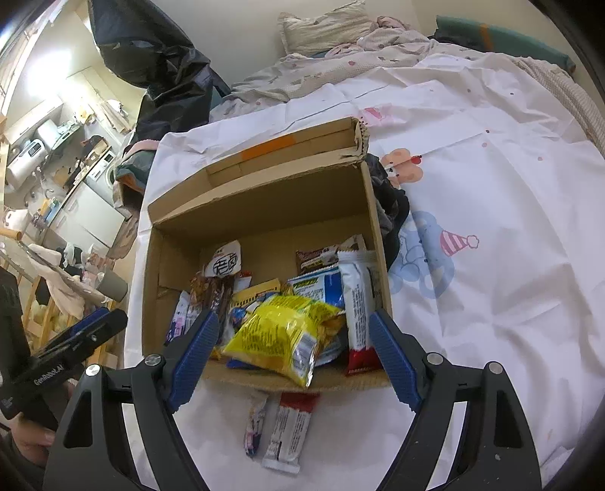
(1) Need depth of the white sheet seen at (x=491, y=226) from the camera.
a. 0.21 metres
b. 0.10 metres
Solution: a
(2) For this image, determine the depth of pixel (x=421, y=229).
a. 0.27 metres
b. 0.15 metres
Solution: a
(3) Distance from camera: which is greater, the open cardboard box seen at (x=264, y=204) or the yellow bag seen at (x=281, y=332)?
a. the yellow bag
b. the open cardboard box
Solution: b
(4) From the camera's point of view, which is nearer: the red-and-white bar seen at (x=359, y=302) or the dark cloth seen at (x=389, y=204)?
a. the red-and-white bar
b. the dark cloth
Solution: a
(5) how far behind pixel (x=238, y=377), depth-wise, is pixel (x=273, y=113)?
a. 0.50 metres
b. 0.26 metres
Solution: a
